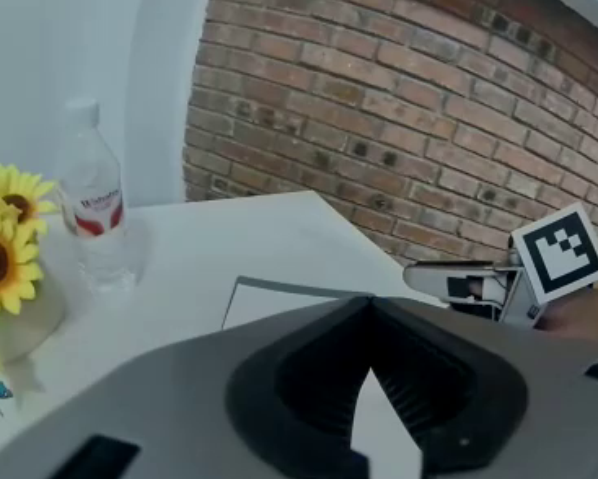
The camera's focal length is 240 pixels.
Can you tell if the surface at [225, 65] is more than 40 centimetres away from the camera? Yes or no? Yes.
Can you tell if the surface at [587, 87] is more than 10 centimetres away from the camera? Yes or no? Yes.
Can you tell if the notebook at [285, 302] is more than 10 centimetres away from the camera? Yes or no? Yes.
